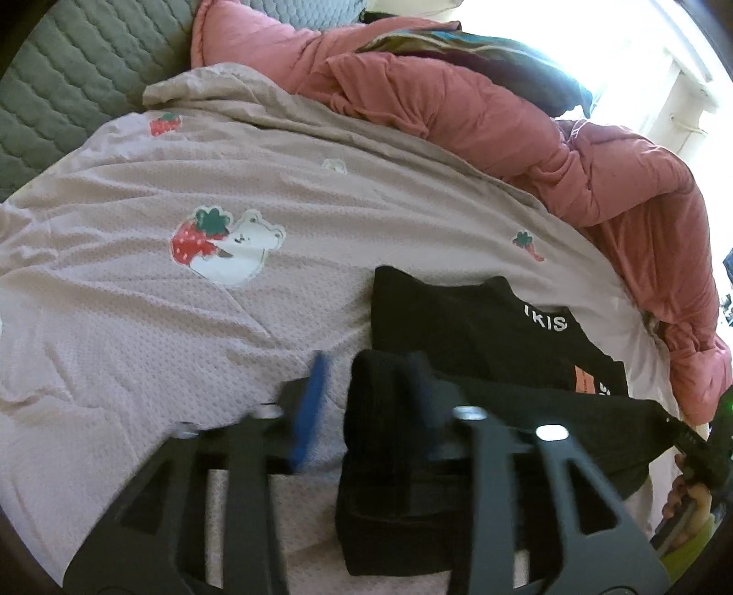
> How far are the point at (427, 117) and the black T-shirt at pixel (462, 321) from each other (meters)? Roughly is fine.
Around 0.34 m
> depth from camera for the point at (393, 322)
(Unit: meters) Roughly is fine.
Around 0.20 m
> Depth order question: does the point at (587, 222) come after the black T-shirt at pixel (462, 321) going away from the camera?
Yes
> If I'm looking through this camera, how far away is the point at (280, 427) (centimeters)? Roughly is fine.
Around 7 cm
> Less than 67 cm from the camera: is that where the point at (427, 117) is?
Yes
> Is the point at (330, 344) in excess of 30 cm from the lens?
No
